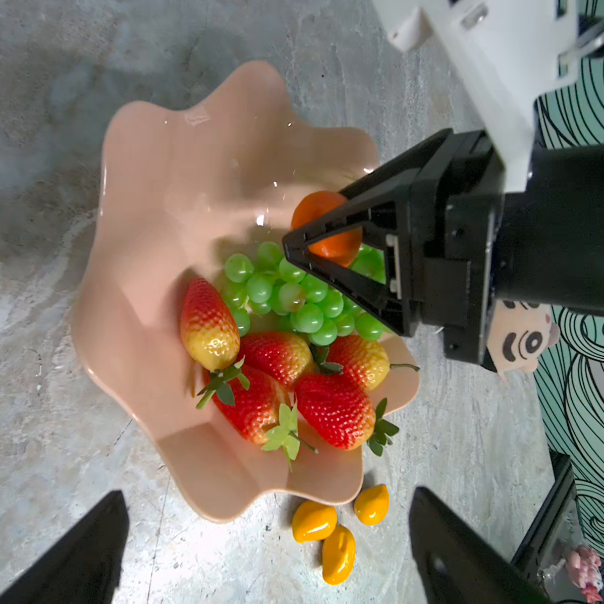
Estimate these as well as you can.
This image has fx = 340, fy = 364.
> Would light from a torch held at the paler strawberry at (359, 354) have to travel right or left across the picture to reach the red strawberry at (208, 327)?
Left
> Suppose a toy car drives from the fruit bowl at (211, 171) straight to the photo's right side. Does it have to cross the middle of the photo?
Yes
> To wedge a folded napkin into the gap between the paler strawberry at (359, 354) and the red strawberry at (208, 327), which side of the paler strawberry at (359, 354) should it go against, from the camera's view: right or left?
Left
